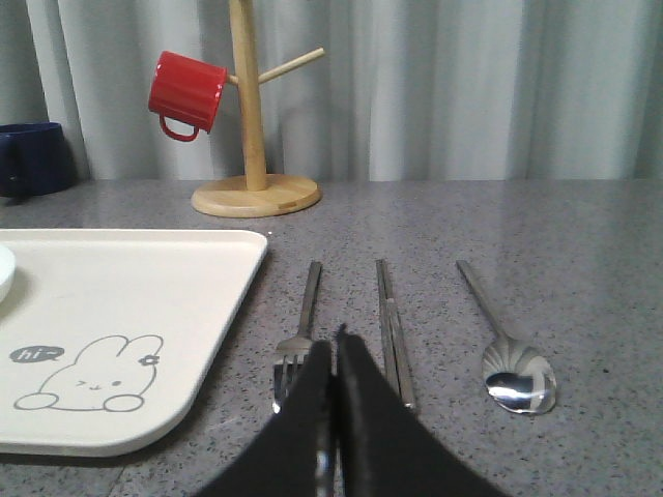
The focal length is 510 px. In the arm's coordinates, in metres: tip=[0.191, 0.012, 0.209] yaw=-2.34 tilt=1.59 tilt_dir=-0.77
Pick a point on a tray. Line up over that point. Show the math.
Tray: at (116, 316)
Where the gripper would land: below the picture
Gap right in the picture ≈ -0.154 m
Gap up in the picture ≈ 0.208 m
Picture right, in the arm's axes = (cos(yaw), sin(yaw)) = (cos(-2.34), sin(-2.34)) = (-0.696, -0.718)
Picture up, in the arm's axes = (-sin(yaw), cos(yaw)) = (0.718, -0.696)
Move = gap right * picture right + gap up * picture up = -0.154 * (-0.696, -0.718) + 0.208 * (0.718, -0.696) = (0.257, -0.034) m
Target = tip + move = (0.191, 0.012) + (0.257, -0.034) = (0.448, -0.022) m
Length of the move = sqrt(0.257^2 + (-0.034)^2) = 0.259 m
Already lined up (within 0.02 m)? 0.259 >= 0.02, so no
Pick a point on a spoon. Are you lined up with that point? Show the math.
Spoon: at (519, 377)
Where the gripper would land: below the picture
Gap right in the picture ≈ 0.091 m
Gap up in the picture ≈ 0.134 m
Picture right, in the arm's axes = (cos(yaw), sin(yaw)) = (cos(-2.34), sin(-2.34)) = (-0.696, -0.718)
Picture up, in the arm's axes = (-sin(yaw), cos(yaw)) = (0.718, -0.696)
Move = gap right * picture right + gap up * picture up = 0.091 * (-0.696, -0.718) + 0.134 * (0.718, -0.696) = (0.033, -0.159) m
Target = tip + move = (0.191, 0.012) + (0.033, -0.159) = (0.224, -0.147) m
Length of the move = sqrt(0.033^2 + (-0.159)^2) = 0.162 m
Lined up (within 0.02 m)? 0.162 >= 0.02, so no
